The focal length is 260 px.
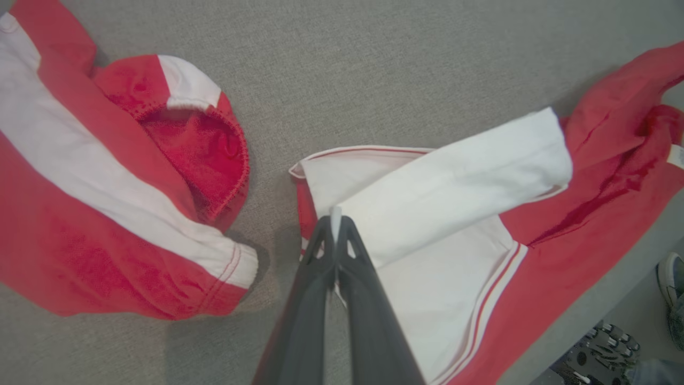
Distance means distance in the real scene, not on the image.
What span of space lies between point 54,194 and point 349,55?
0.680ft

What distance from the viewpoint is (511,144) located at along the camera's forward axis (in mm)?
117

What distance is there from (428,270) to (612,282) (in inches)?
8.09

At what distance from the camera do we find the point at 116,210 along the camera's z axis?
11.0cm

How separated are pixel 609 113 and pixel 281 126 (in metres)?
0.27

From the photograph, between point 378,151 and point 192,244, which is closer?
point 192,244

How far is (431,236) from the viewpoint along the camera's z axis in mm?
119

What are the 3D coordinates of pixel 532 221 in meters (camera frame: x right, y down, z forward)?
(0.161, 0.028, 0.222)

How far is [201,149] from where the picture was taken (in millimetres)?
151

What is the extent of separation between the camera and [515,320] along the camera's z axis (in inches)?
8.00

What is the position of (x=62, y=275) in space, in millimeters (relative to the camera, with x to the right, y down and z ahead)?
(-134, 42, 121)

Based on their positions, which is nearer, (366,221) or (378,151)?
(366,221)

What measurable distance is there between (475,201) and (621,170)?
24.5cm

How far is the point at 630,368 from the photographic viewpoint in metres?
0.47

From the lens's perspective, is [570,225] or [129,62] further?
[570,225]

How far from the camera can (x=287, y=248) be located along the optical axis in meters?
0.18

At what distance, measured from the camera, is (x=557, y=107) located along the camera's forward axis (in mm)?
254
